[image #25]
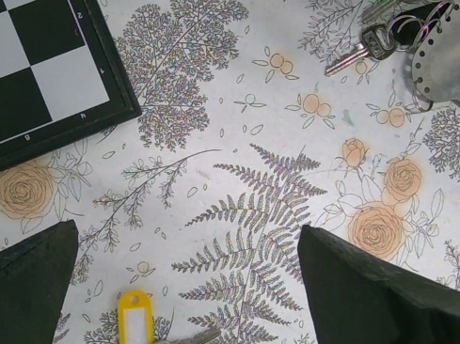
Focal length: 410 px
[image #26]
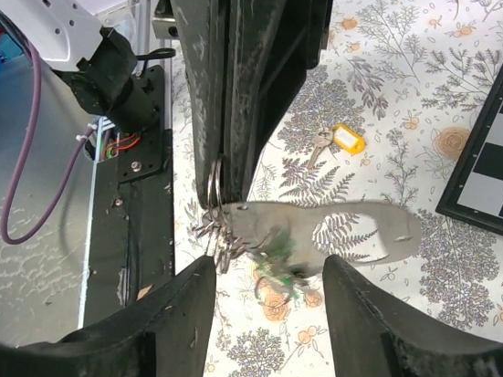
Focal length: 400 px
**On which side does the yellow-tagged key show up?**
right

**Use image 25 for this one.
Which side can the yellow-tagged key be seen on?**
left

